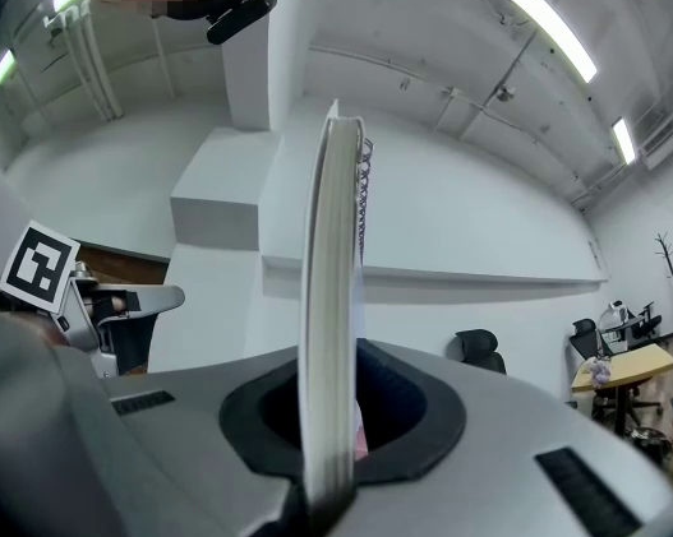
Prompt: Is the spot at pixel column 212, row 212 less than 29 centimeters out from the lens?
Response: No

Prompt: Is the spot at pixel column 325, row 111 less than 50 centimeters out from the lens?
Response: No

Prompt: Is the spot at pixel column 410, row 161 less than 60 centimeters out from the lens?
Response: No

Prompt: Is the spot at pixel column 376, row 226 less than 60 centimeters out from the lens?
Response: No

